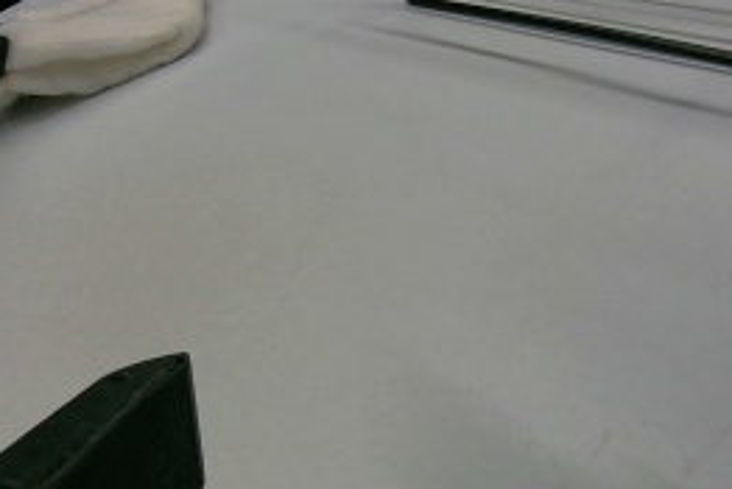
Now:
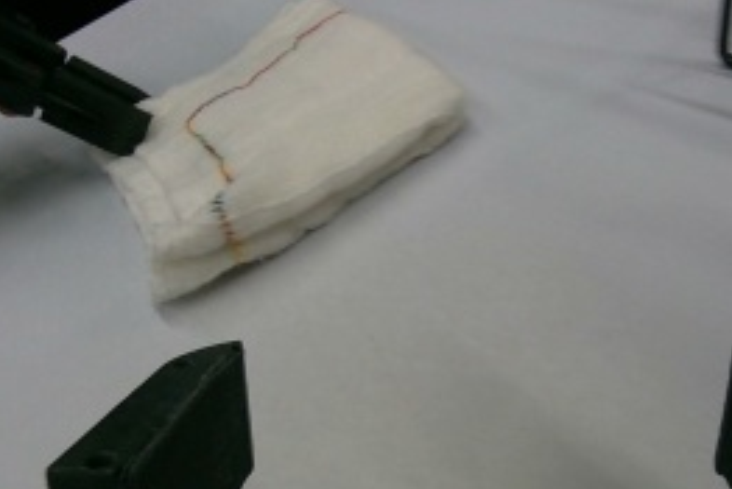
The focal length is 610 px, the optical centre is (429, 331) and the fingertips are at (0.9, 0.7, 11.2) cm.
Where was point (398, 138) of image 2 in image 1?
[151, 36]
